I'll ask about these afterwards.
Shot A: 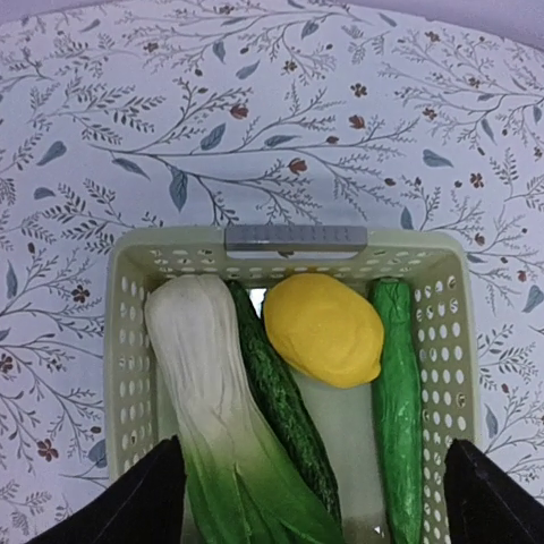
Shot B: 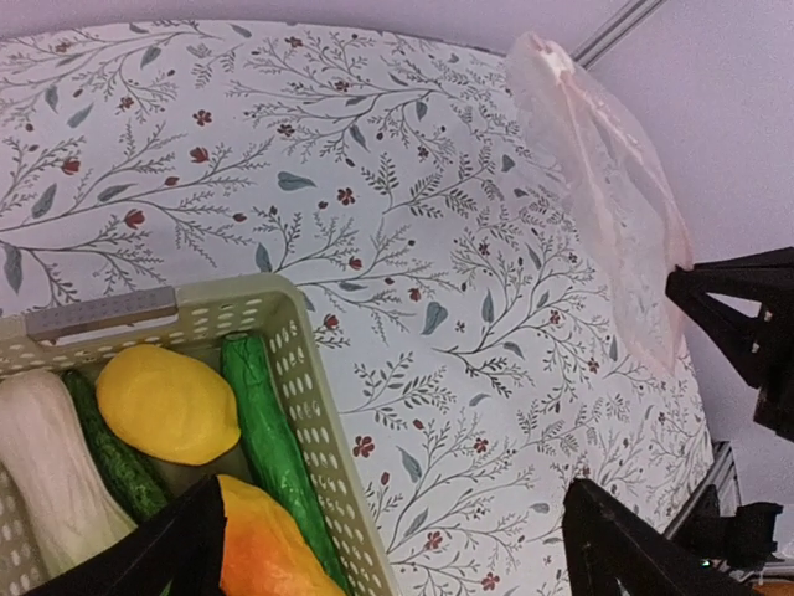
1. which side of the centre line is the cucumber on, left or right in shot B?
left
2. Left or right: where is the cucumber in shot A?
right
